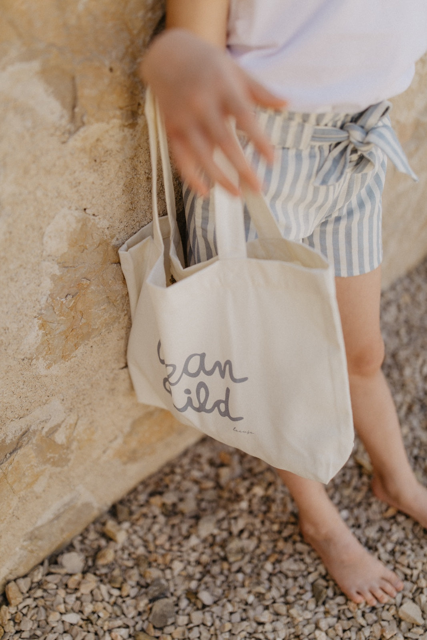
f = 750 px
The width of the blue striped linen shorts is 0.26 metres.
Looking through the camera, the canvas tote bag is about 0.85 metres away.
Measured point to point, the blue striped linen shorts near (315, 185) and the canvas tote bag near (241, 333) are 0.19 metres apart.
